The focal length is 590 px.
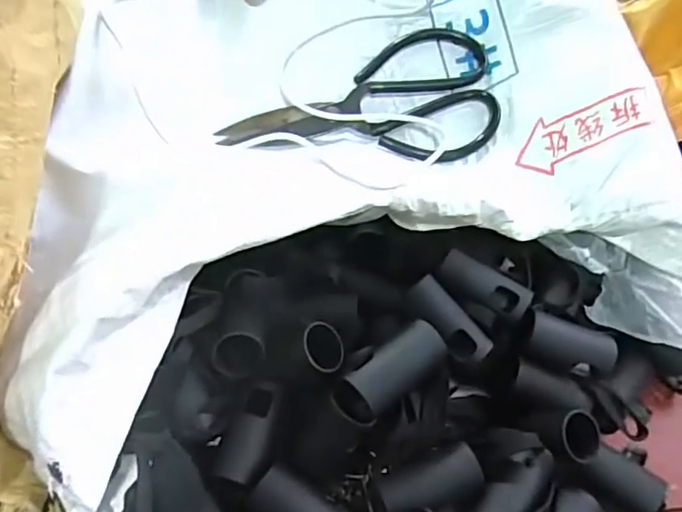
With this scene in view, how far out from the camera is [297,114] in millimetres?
432

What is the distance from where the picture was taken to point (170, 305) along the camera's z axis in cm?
33.5

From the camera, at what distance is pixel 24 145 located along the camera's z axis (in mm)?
260

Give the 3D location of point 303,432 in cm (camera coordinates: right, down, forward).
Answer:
(-2.3, 10.6, 35.4)

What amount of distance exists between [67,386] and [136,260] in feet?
0.24

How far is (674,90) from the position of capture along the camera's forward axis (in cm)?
47.1

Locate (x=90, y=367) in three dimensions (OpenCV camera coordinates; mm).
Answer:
(-131, 58, 308)

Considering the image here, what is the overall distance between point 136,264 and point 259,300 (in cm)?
8.8

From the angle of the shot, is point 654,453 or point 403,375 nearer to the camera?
point 403,375

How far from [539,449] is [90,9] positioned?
0.39 meters

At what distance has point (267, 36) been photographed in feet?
1.39

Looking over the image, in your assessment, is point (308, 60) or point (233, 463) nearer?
point (233, 463)

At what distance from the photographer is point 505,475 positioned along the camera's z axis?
350mm

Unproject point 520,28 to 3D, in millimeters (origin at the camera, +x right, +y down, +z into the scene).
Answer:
(133, -169, 436)

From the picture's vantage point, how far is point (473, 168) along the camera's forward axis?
0.43 m

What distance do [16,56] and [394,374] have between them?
0.24m

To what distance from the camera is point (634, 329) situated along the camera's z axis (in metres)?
0.41

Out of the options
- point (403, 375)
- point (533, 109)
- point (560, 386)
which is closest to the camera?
point (403, 375)

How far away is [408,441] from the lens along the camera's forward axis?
0.34 m

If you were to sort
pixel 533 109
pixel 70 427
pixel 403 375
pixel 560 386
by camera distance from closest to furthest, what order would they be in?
pixel 70 427 → pixel 403 375 → pixel 560 386 → pixel 533 109

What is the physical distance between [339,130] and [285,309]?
14.1 centimetres

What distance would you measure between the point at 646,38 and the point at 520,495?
0.39 meters

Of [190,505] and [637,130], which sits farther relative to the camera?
[637,130]
